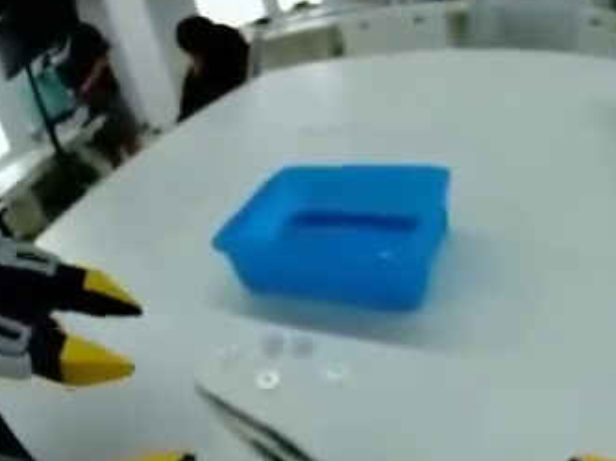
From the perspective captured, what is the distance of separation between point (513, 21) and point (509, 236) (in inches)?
55.76

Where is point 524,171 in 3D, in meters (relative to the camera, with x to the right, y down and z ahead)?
(0.228, -0.069, 0.372)

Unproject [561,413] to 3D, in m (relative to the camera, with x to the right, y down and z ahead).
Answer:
(0.138, 0.101, 0.167)

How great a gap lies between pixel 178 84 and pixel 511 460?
4107 millimetres

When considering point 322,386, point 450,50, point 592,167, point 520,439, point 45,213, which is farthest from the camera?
point 45,213

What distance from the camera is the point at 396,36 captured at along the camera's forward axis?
240.7cm

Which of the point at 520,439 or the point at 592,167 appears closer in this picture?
the point at 520,439

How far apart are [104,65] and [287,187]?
2.392 meters

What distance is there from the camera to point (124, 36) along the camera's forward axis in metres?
3.358

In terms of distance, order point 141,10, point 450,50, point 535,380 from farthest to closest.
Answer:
point 141,10
point 450,50
point 535,380

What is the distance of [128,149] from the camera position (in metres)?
2.420

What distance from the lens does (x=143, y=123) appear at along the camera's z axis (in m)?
4.076

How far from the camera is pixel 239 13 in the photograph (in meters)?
4.906

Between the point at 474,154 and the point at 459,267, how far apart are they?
7.85 inches

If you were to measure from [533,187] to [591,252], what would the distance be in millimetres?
109

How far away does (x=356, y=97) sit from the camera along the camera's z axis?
0.722 metres

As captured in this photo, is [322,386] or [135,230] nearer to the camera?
[322,386]

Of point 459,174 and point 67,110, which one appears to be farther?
point 67,110

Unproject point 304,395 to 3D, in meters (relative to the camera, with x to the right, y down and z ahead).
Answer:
(-0.005, 0.104, 0.235)

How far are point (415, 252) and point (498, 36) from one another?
149.5 centimetres

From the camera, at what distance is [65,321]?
393 millimetres

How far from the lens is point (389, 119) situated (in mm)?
580

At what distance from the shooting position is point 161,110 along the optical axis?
3.855 meters
